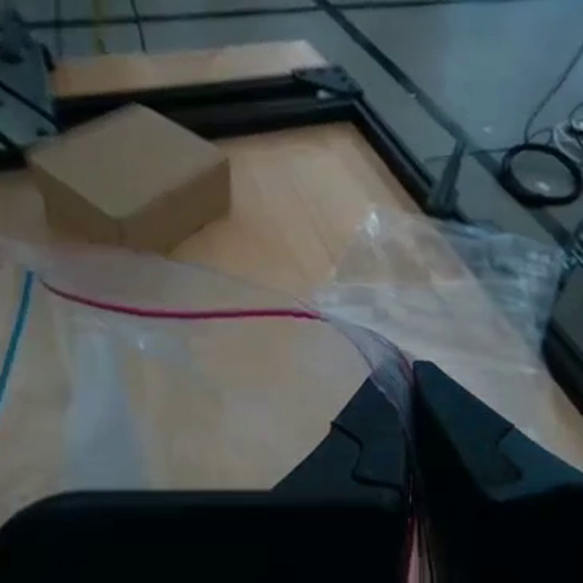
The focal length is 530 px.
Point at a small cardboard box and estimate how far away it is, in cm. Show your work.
Pixel: (128, 175)
Endpoints: (49, 221), (218, 147)
Apparent size = √((218 - 49)² + (221 - 147)²) = 184 px
Actual size ≈ 14.4 cm
Distance from the camera = focal length × actual size / apparent size = 530 × 14.4 / 184 = 41.5 cm
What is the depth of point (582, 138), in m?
2.035
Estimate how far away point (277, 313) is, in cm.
37.0
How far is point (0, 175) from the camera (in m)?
0.437
